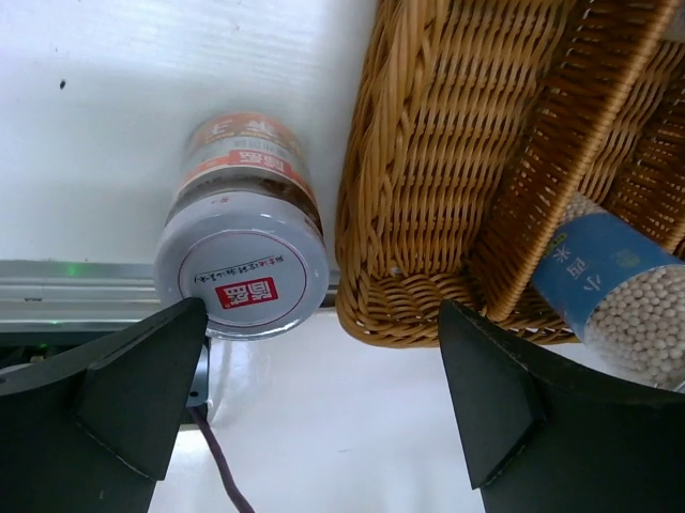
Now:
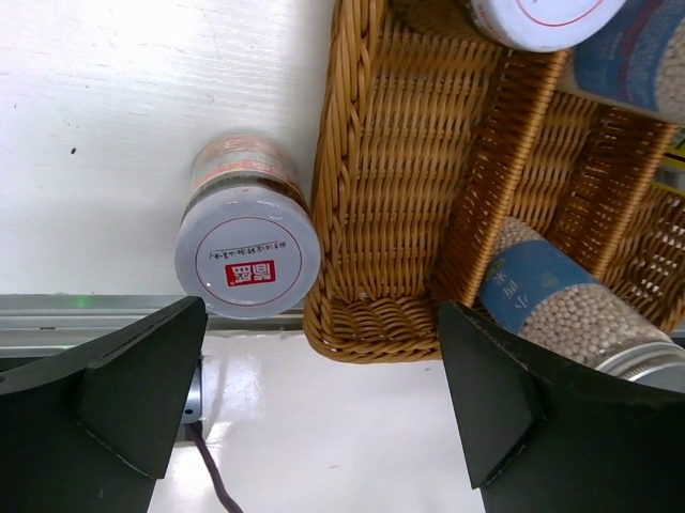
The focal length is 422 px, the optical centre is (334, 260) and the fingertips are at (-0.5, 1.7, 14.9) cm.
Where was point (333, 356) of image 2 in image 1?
[366, 339]
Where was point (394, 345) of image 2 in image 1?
[433, 328]
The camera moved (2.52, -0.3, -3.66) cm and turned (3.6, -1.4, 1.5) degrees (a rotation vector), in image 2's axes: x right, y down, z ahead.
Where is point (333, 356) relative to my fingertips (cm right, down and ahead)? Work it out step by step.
In image 1: (366, 339)
Lens distortion: small
With the camera's turn undone = (366, 339) rotated by (-3.6, 1.4, -1.5) degrees = (379, 366)
Disparity in x = 379 − 333 = 46 px
Pixels from centre = 379 − 334 = 45 px
Depth = (focal length × move right − pixels from centre × move ahead) / disparity = (422 × 2.52 − 45 × (-3.66)) / 46 = (1063.44 − (-164.7)) / 46 = 1228.14 / 46 = 26.7 cm
Right of the camera = (x − centre x) × depth / focal length = (333 − 334) × 26.7 / 422 = -0.1 cm
Down from the camera = (y − centre y) × depth / focal length = (356 − 260) × 26.7 / 422 = 6.1 cm
From the fingertips = (right, down, depth) − fingertips = (-0.1, 6.1, 26.7) − (-0.5, 1.7, 14.9) = (0.4, 4.4, 11.8) cm
Would the fingertips close on that exact spot? no
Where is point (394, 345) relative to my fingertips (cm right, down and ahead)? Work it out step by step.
In image 1: (433, 328)
Lens distortion: small
With the camera's turn undone = (433, 328) rotated by (-3.6, 1.4, -1.5) degrees = (447, 353)
Disparity in x = 447 − 394 = 53 px
Pixels from centre = 447 − 334 = 113 px
Depth = (focal length × move right − pixels from centre × move ahead) / disparity = (422 × 2.52 − 113 × (-3.66)) / 53 = (1063.44 − (-413.58)) / 53 = 1477.02 / 53 = 27.9 cm
Right of the camera = (x − centre x) × depth / focal length = (394 − 334) × 27.9 / 422 = 4.0 cm
Down from the camera = (y − centre y) × depth / focal length = (345 − 260) × 27.9 / 422 = 5.6 cm
From the fingertips = (right, down, depth) − fingertips = (4.0, 5.6, 27.9) − (-0.5, 1.7, 14.9) = (4.5, 3.9, 13.0) cm
Would the fingertips close on that exact spot? no
